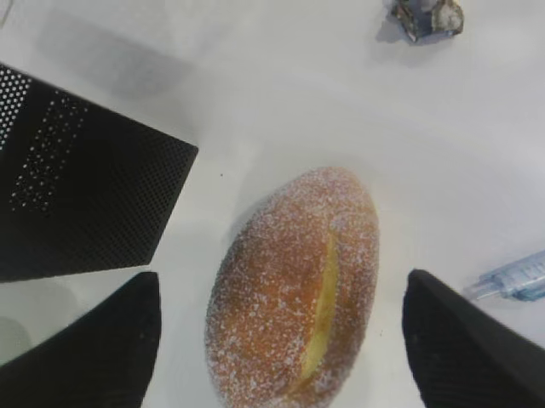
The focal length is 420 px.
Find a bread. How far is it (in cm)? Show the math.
Location: (293, 288)
Endpoints: (216, 279), (373, 298)
Apparent size = √((373 − 216)² + (298 − 279)²) = 158 px
True size ≈ 5.9 cm
Distance from the camera = focal length × true size ÷ apparent size = 420 × 5.9 ÷ 158 = 15.7 cm
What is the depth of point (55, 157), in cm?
14.5
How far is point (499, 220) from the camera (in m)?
0.186
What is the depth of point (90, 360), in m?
0.079
